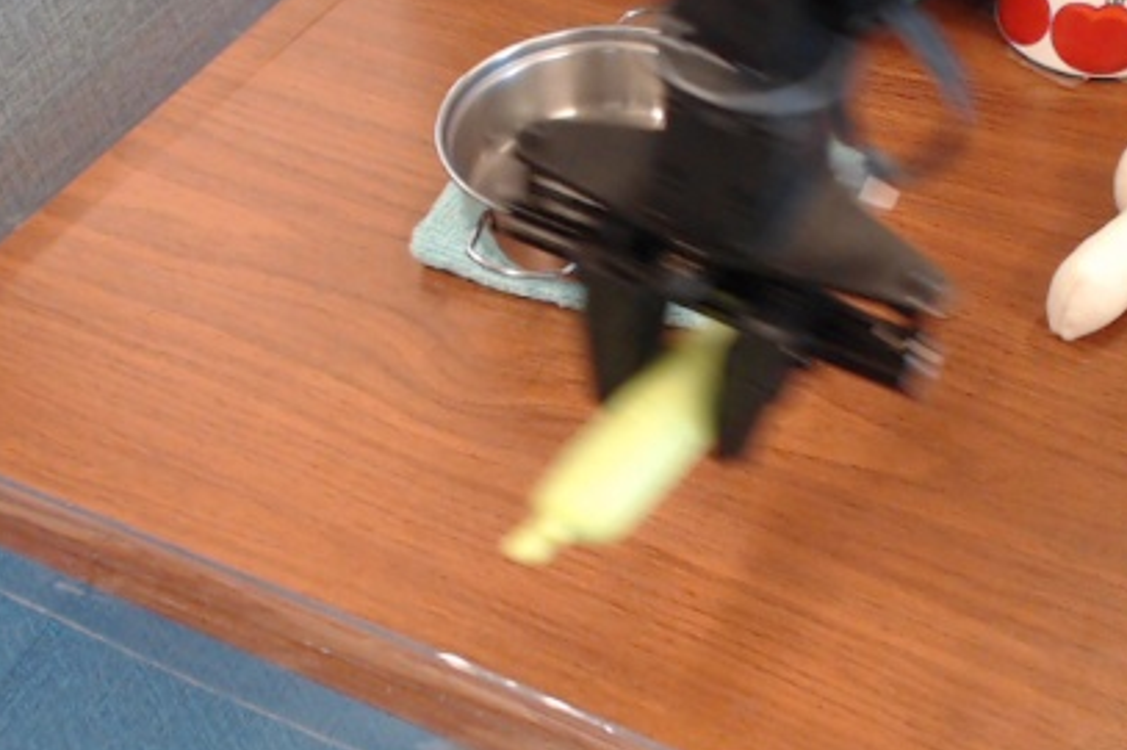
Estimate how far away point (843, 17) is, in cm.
30.6
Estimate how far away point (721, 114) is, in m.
0.317
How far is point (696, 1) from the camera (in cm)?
31.6
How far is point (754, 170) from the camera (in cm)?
33.5
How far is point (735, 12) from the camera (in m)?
0.311
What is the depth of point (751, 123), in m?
0.317
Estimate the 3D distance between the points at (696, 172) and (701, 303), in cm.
4.3
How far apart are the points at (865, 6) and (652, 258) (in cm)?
8.9
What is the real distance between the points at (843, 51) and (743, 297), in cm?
6.5
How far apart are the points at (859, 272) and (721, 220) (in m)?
0.031
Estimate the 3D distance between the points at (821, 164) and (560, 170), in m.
0.056
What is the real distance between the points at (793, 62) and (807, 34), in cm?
0.6
